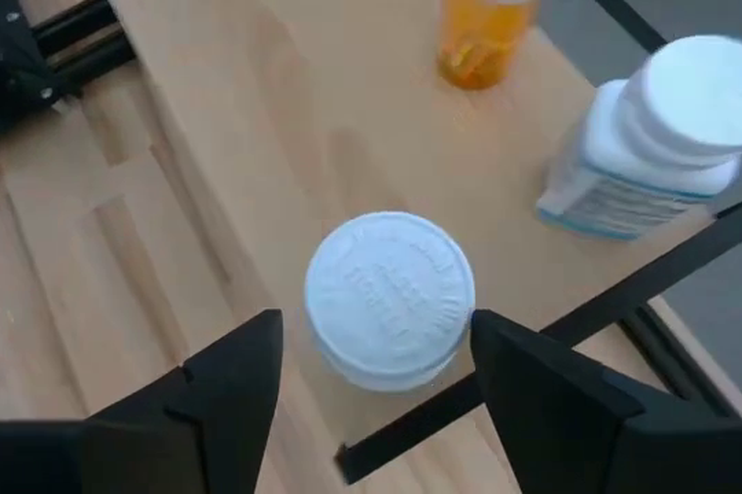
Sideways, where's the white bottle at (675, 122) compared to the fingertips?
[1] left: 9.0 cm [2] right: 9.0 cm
[2]
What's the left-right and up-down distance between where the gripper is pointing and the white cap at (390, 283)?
Right: 0.2 cm / up: 0.7 cm
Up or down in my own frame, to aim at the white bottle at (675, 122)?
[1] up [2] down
[1]
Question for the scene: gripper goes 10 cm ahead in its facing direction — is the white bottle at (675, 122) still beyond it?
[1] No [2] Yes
[1]
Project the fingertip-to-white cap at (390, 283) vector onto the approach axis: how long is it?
0.9 cm
